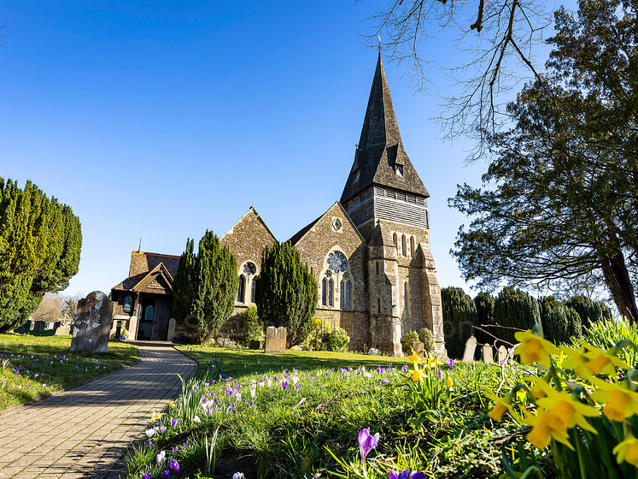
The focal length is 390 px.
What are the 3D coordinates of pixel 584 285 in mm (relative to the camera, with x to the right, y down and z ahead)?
(8500, 1460, 12101)

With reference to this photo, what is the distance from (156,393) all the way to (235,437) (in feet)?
15.2

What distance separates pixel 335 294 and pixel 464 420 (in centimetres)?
2127

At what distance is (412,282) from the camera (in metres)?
25.0

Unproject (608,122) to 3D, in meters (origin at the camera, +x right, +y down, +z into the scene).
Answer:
(5.82, -2.34, 7.60)

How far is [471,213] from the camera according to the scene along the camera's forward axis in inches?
446

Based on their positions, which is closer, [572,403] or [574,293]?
[572,403]

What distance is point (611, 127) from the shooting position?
7632 mm

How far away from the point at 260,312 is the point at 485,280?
38.4ft

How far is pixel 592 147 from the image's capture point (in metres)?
8.02

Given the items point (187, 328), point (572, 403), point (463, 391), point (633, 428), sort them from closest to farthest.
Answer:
point (572, 403) → point (633, 428) → point (463, 391) → point (187, 328)

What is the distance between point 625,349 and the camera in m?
2.47

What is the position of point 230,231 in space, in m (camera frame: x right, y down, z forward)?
(-4.95, -0.46, 21.68)

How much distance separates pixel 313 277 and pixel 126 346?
31.1 feet

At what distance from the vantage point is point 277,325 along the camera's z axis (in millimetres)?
19500

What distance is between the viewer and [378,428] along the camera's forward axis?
2.17m

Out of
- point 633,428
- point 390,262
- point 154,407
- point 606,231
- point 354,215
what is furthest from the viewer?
point 354,215

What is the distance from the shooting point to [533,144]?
9.70 m

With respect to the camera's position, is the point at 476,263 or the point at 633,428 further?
the point at 476,263

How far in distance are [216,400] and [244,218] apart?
19.1 meters

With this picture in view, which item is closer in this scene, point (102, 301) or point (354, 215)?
point (102, 301)

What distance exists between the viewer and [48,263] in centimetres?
1769

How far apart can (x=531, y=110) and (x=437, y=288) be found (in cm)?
1679
